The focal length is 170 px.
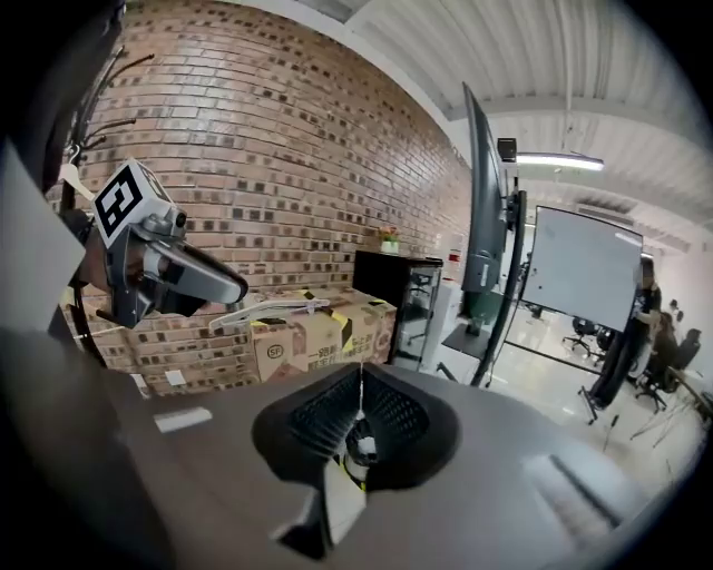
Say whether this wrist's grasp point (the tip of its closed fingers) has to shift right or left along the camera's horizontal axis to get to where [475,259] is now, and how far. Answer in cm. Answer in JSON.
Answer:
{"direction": "right", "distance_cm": 31.0}

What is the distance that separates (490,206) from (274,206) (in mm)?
828

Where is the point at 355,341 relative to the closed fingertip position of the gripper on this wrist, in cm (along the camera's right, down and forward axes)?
(-0.7, 16.8, 52.5)

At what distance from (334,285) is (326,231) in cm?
32.2

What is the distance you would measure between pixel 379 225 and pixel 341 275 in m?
0.428

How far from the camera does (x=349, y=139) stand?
78.1 cm

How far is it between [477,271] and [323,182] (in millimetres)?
797

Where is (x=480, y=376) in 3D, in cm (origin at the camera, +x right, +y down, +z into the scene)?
(70.3, 53.9, 78.1)

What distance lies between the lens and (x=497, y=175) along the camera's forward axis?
0.462 meters

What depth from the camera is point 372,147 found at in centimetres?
88.5

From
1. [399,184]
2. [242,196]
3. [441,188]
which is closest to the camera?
[242,196]

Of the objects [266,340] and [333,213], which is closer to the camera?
[266,340]

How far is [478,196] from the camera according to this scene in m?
0.367

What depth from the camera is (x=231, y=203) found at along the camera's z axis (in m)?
0.558

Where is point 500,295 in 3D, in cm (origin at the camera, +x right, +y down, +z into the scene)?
(249.2, 20.4, 246.2)

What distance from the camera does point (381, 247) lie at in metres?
1.158

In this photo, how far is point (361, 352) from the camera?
0.671 meters

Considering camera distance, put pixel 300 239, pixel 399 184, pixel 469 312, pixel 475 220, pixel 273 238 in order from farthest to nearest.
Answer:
pixel 469 312
pixel 399 184
pixel 300 239
pixel 273 238
pixel 475 220

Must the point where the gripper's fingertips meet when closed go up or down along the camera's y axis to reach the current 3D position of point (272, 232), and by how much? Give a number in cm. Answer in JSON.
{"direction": "up", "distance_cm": 29.1}

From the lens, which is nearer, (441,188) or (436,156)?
(436,156)

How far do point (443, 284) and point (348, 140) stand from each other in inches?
48.83

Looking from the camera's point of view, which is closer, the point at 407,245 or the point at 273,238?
the point at 273,238

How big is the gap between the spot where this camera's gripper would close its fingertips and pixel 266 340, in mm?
395

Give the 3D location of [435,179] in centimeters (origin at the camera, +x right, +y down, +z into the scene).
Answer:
(71.9, -99.4, 137.7)

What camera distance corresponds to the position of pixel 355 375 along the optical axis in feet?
0.323

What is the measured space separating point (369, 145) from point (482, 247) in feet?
3.063

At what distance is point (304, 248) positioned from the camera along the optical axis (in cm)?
82.4
